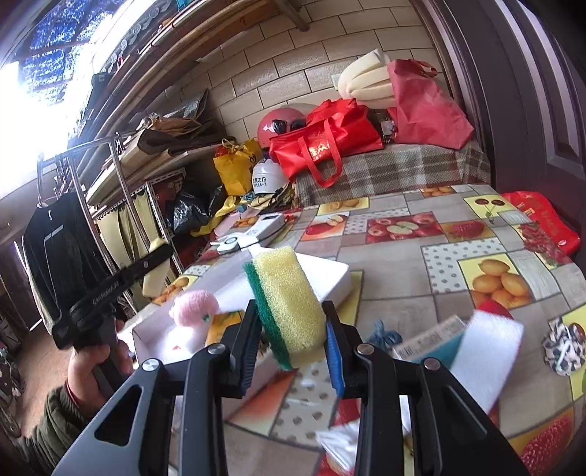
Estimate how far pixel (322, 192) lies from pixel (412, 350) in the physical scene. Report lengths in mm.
727mm.

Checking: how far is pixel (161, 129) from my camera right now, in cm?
81cm.

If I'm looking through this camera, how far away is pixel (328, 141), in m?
0.69m.

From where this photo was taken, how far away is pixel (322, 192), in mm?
818mm.

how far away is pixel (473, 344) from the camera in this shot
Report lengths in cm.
12cm.

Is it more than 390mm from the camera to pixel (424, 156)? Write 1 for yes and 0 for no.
1

